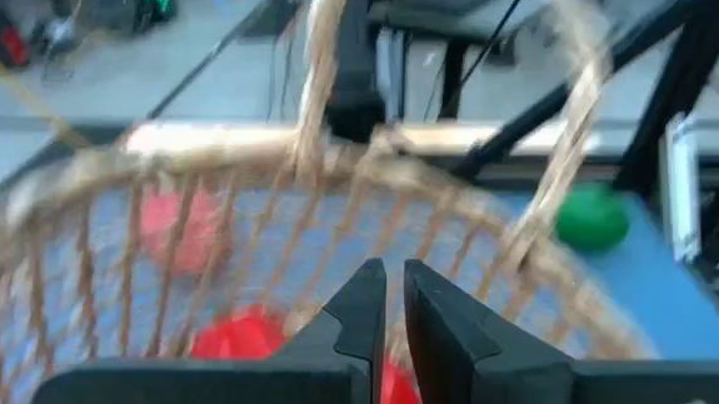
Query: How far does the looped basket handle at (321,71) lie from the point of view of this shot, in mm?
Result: I'd estimate 170 mm.
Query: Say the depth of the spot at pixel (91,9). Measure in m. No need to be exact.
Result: It's roughly 3.53 m from the lens.
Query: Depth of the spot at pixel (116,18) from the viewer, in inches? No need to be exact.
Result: I'd say 144 in.
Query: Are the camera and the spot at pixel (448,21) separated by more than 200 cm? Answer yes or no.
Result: no
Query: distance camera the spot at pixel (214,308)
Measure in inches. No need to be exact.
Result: Roughly 12 in from the viewpoint.
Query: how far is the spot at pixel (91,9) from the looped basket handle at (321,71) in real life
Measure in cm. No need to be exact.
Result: 440 cm or so.
